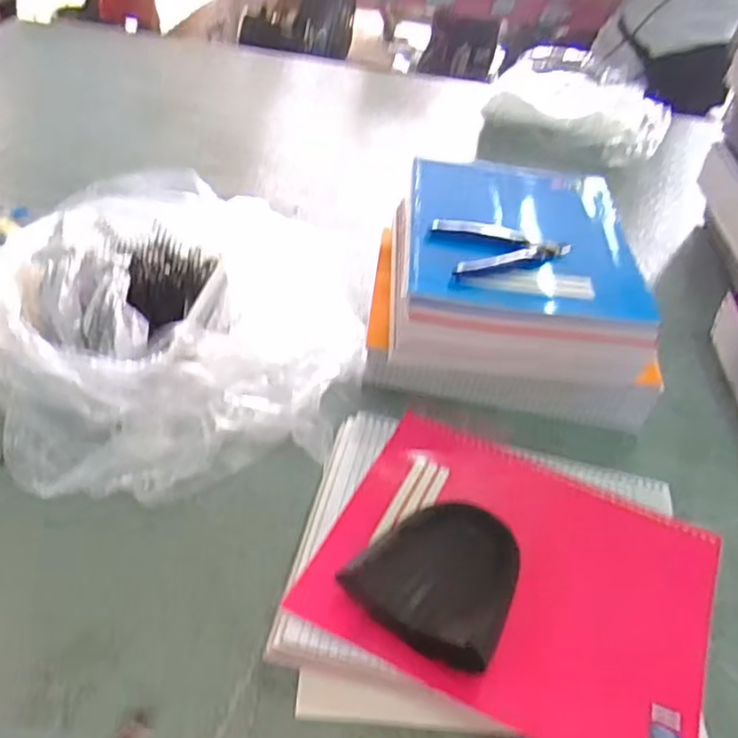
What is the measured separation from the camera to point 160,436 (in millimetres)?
500

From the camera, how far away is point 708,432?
615 mm

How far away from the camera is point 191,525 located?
0.48 meters

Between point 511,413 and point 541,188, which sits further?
point 541,188

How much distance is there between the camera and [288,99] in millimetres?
1145

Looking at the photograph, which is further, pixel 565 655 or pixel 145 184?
pixel 145 184

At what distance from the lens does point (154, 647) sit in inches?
16.14

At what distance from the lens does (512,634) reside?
1.371 ft

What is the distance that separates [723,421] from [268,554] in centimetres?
43.8

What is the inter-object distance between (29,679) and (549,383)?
42.7 cm

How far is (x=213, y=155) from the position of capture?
0.95 m

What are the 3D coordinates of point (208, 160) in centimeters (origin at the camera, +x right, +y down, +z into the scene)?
(-22.5, -29.4, 94.1)

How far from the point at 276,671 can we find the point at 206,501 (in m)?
0.14

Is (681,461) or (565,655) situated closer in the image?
(565,655)

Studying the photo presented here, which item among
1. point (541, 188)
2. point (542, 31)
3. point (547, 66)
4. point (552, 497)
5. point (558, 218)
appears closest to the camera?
point (552, 497)

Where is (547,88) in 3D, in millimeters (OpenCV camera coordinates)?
(316, -497, 1185)

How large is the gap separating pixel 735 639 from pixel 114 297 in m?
0.52

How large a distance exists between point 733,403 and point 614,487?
21.0cm

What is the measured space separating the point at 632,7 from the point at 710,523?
171.0 centimetres

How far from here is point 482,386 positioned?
1.911 ft

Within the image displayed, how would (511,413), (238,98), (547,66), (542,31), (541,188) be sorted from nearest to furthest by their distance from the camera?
1. (511,413)
2. (541,188)
3. (238,98)
4. (547,66)
5. (542,31)

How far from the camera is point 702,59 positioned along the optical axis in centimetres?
175.9

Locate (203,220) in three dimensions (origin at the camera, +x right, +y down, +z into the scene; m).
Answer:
(-0.163, -0.146, 0.659)
